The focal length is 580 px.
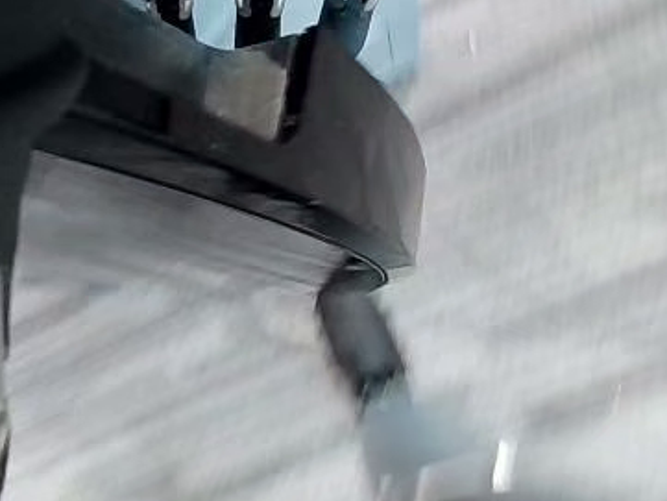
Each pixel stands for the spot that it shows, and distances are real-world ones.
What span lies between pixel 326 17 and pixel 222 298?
50.4 cm

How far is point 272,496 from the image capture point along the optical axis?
0.600 metres

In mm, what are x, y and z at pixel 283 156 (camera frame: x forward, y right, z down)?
(105, -9, -17)

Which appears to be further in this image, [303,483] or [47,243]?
[303,483]

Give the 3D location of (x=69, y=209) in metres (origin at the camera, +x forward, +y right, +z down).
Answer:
(0.101, -0.049, -0.007)

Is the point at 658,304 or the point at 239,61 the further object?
the point at 658,304

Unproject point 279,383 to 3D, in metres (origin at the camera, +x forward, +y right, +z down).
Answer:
(0.607, -0.056, 0.135)

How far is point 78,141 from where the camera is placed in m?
0.077

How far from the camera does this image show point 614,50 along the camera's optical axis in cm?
57.8

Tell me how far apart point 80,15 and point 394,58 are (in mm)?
516

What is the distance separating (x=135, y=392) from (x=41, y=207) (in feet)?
1.929

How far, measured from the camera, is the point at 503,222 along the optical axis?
578 millimetres

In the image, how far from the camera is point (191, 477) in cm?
61.7

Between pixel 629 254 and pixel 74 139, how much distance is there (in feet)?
1.837

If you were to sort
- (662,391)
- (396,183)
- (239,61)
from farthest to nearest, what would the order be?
(662,391) → (396,183) → (239,61)

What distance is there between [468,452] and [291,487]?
419 mm

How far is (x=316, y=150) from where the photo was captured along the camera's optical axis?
11.3cm

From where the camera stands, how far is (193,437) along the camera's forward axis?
620 millimetres

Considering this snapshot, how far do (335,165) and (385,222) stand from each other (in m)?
0.023

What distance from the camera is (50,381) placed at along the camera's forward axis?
0.657 metres

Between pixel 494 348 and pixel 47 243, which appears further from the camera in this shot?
pixel 494 348

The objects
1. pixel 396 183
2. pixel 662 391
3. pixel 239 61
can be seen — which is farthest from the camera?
pixel 662 391

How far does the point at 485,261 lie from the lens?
22.73 inches
